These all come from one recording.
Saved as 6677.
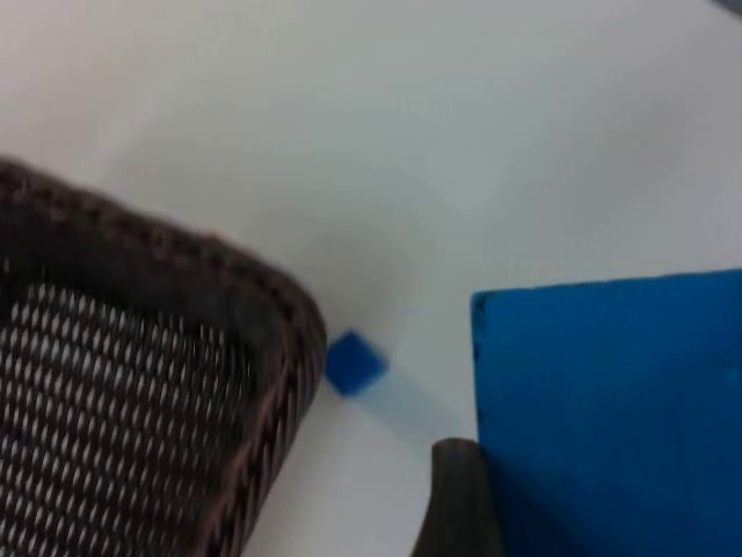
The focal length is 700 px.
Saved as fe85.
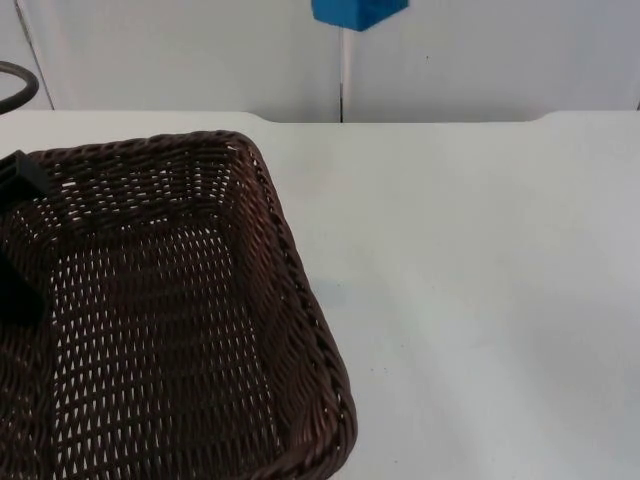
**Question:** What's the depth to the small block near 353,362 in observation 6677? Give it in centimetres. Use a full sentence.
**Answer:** The depth at the small block near 353,362 in observation 6677 is 40.8 centimeters.

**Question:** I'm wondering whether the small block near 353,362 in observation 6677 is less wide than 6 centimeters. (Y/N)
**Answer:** Y

